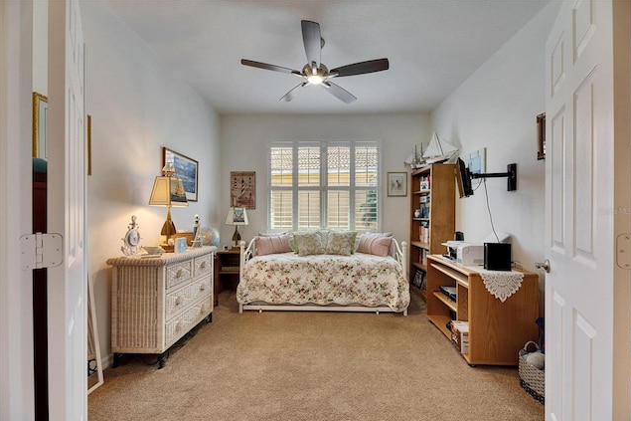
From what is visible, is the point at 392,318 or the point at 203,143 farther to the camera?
the point at 203,143

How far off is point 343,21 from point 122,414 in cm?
305

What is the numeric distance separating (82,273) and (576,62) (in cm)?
202

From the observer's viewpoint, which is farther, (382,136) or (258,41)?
(382,136)

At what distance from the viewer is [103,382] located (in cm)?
205

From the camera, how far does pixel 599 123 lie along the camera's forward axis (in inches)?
35.9

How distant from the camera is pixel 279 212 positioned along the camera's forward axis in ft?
15.7

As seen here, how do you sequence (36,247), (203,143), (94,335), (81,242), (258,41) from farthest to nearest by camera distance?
(203,143) → (258,41) → (94,335) → (81,242) → (36,247)

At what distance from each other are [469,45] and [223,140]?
11.7ft

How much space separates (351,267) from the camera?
11.5 ft

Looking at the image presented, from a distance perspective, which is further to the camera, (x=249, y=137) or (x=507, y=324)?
(x=249, y=137)

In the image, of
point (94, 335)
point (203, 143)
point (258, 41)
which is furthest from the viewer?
point (203, 143)

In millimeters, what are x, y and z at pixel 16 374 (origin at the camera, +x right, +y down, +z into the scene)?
(-794, 435, 801)

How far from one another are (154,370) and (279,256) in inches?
74.1

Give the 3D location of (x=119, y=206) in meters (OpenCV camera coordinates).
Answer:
(-1.56, -0.03, 2.41)

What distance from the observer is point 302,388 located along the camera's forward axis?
2.00 m

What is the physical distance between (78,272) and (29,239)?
32 cm

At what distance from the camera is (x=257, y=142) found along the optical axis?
4808mm

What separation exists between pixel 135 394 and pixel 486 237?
10.2ft

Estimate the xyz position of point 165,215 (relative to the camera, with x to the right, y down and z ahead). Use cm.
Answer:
(-153, 5, 308)

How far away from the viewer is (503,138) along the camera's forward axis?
273cm

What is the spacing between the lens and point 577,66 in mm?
1067

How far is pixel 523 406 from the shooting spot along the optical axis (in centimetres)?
182
